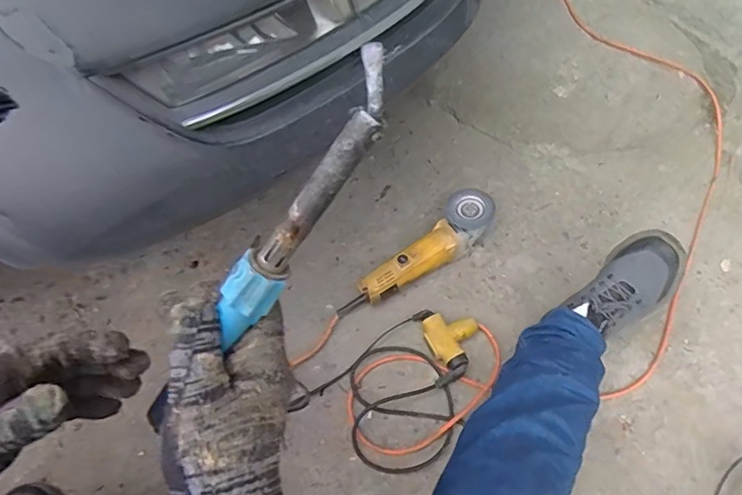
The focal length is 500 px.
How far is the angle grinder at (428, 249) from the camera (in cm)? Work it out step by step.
Edges: (371, 302), (488, 195)
Actual size ≈ 26.9 cm
Size in pixels = √((488 - 371)² + (302 - 195)²) = 159 px
Distance = focal length × actual size / size in pixels = 500 × 26.9 / 159 = 84.6 cm
